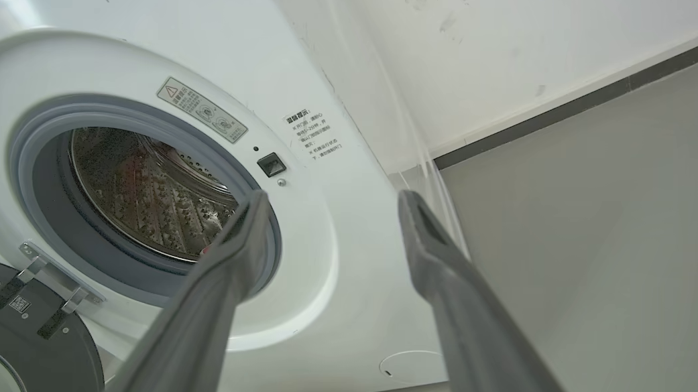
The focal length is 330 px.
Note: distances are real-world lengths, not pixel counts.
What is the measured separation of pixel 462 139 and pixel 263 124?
2.472 feet

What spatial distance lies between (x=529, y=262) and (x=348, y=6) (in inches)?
22.87

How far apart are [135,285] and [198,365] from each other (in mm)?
529

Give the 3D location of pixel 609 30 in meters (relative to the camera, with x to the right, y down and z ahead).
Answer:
(0.585, -0.372, 0.741)

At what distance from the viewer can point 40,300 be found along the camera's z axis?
43.4 centimetres

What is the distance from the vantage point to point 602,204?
2.142ft

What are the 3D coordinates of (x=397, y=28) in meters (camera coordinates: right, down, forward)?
(0.114, -0.395, 0.767)

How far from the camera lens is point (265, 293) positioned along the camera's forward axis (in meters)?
0.462

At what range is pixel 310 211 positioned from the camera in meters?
0.360

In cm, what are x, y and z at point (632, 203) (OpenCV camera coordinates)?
(51.9, 1.3, 62.3)

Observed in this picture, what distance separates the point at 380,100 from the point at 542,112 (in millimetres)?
603

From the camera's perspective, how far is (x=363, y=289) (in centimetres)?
40.8

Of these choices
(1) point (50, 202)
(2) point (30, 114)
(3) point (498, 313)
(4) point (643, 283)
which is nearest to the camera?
(3) point (498, 313)

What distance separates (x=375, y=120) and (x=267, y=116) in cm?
12.9

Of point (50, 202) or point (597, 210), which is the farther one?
point (597, 210)

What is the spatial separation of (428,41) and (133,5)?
2.275 ft

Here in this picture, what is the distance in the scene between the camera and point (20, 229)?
420mm

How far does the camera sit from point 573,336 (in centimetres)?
52.2

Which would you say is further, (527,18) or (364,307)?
(527,18)

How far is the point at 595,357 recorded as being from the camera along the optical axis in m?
0.489

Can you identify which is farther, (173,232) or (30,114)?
(173,232)

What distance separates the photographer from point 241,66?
25.0cm

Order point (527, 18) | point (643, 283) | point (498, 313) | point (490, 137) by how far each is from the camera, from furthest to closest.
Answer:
point (490, 137), point (527, 18), point (643, 283), point (498, 313)
